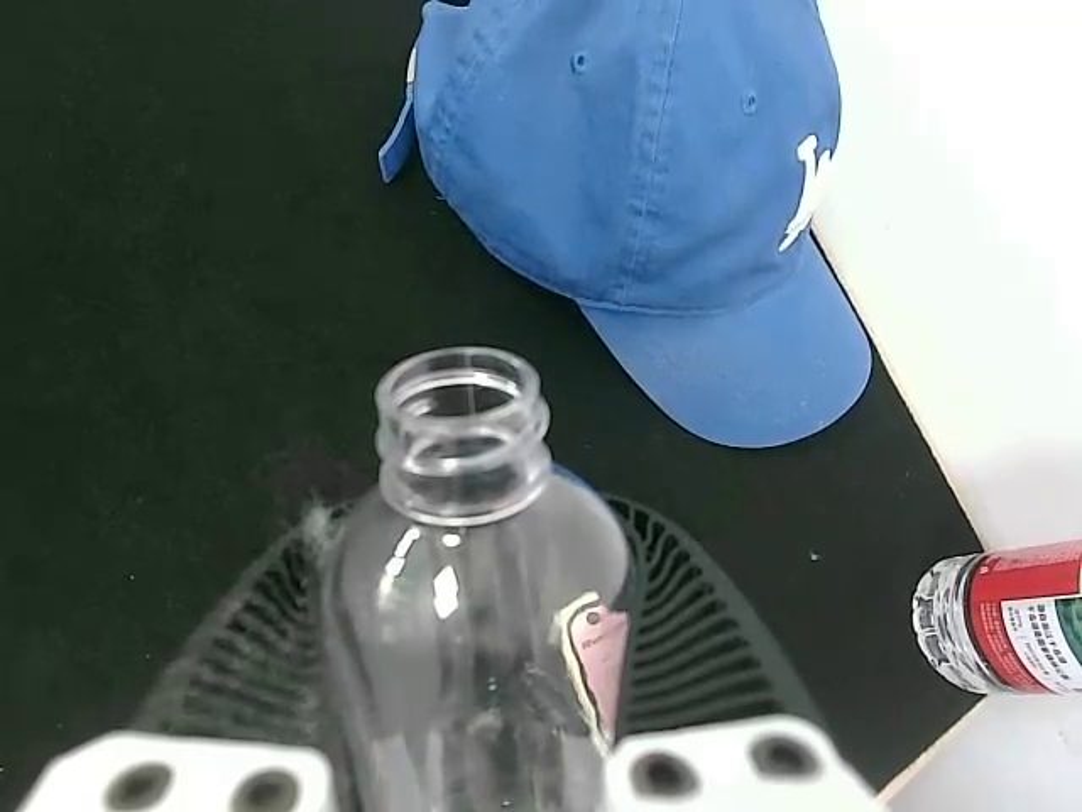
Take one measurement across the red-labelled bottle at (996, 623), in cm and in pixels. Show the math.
Real span ≈ 5.8 cm
Edges: (996, 552), (996, 692)
Apparent span = 692 - 552 = 140 px
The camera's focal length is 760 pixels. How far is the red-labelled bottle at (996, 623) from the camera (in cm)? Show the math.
Distance from the camera = focal length × real span / apparent span = 760 × 5.8 / 140 = 31.5 cm
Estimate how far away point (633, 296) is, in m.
0.307
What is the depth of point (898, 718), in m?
0.336
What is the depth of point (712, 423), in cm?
33.7
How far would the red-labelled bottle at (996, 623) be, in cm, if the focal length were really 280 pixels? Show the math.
Distance from the camera = focal length × real span / apparent span = 280 × 5.8 / 140 = 11.6 cm
